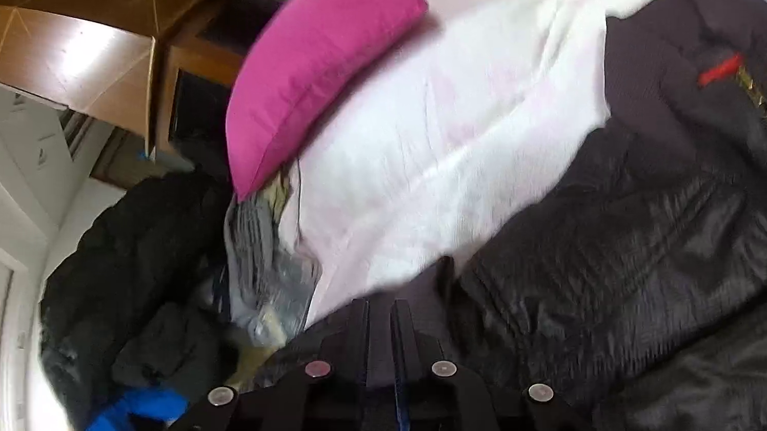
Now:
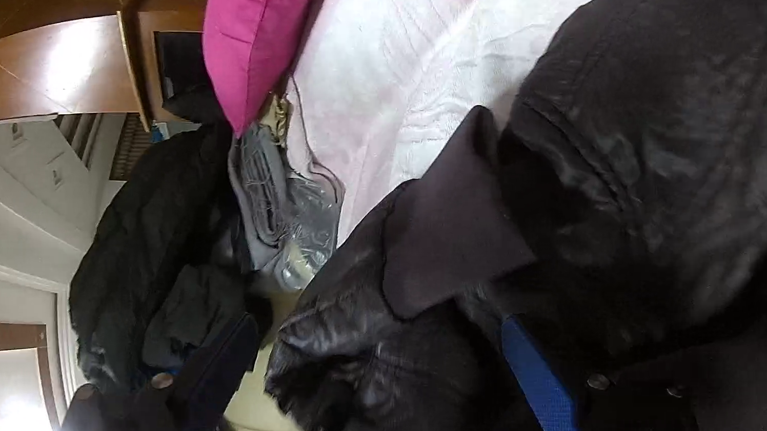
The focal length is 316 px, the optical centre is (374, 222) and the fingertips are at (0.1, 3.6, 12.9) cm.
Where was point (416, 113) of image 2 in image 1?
[397, 232]
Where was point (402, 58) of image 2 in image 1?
[395, 178]
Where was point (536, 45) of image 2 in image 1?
[496, 213]
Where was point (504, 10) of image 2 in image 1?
[483, 169]
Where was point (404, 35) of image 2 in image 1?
[400, 161]
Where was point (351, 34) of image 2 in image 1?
[358, 148]
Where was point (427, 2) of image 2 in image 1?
[426, 142]
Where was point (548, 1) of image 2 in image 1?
[515, 175]
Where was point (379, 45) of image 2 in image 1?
[378, 164]
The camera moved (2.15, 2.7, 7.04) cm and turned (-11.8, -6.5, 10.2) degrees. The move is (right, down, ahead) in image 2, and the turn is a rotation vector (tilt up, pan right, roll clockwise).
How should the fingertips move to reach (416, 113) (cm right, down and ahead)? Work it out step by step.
Match in image 1: (397, 232)
Lens distortion: too large to triangulate
Estimated depth ≈ 26.2 cm
Right of the camera ≈ 3.7 cm
Down from the camera ≈ -9.5 cm
Offset = (right, down, depth) - fingertips = (3.7, -9.5, 26.2) - (0.1, 3.6, 12.9) = (3.6, -13.1, 13.3) cm
Would closing now pinch that exact spot? no
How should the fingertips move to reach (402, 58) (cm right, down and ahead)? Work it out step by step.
Match in image 1: (395, 178)
Lens distortion: too large to triangulate
Estimated depth ≈ 26.9 cm
Right of the camera ≈ 2.6 cm
Down from the camera ≈ -15.5 cm
Offset = (right, down, depth) - fingertips = (2.6, -15.5, 26.9) - (0.1, 3.6, 12.9) = (2.5, -19.1, 14.0) cm
Would closing now pinch that exact spot? no
